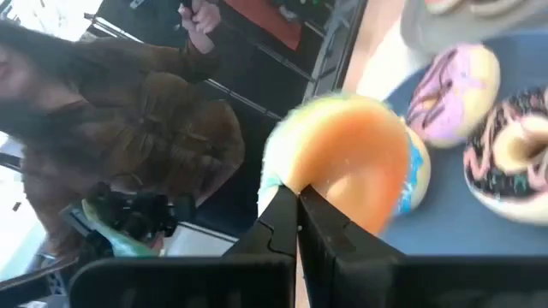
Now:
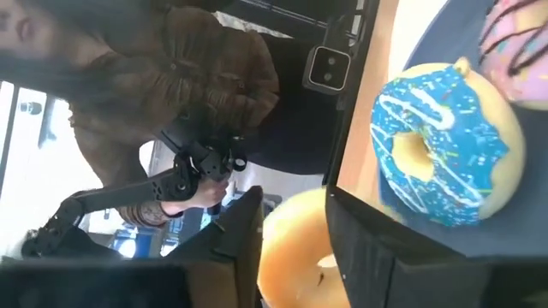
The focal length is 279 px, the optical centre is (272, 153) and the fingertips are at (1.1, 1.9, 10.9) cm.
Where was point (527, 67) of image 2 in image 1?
[430, 123]
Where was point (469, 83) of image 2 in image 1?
[406, 129]
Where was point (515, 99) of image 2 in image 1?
[426, 138]
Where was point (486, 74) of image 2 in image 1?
[412, 128]
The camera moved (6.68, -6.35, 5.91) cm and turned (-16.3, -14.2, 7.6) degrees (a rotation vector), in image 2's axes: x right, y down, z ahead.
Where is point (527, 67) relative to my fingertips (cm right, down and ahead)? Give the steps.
In image 1: (430, 123)
Lens distortion: small
With the camera's turn undone = (430, 123) rotated by (16.3, 14.2, -7.6) degrees = (549, -13)
Parallax in y = -13 - 67 = -80 px
Pixels from centre = -13 - 153 = -166 px
Depth = (focal length * move down - pixels from centre * move ahead) / parallax = (279 * (-6.35) - (-166) * 5.91) / (-80) = (-1771.65 - (-981.06)) / (-80) = -790.59 / (-80) = 9.9 cm
Right of the camera = (x - centre x) * depth / focal length = (527 - 272) * 9.9 / 279 = 9.0 cm
Down from the camera = (y - centre y) * depth / focal length = (67 - 153) * 9.9 / 279 = -3.1 cm
Offset = (right, down, depth) - fingertips = (9.0, -3.1, 9.9) - (1.1, 1.9, 10.9) = (7.9, -5.0, -1.0) cm
Between the fingers? no
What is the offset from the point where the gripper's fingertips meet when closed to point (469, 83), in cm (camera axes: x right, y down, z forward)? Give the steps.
In image 1: (406, 129)
Lens distortion: small
With the camera's turn undone = (406, 129) rotated by (16.3, 14.2, -7.6) degrees = (511, 3)
Parallax in y = 3 - 83 = -80 px
Pixels from centre = 3 - 153 = -150 px
Depth = (focal length * move down - pixels from centre * move ahead) / parallax = (279 * (-6.35) - (-150) * 5.91) / (-80) = (-1771.65 - (-886.5)) / (-80) = -885.15 / (-80) = 11.1 cm
Right of the camera = (x - centre x) * depth / focal length = (469 - 272) * 11.1 / 279 = 7.8 cm
Down from the camera = (y - centre y) * depth / focal length = (83 - 153) * 11.1 / 279 = -2.8 cm
Offset = (right, down, depth) - fingertips = (7.8, -2.8, 11.1) - (1.1, 1.9, 10.9) = (6.7, -4.7, 0.2) cm
Between the fingers? no
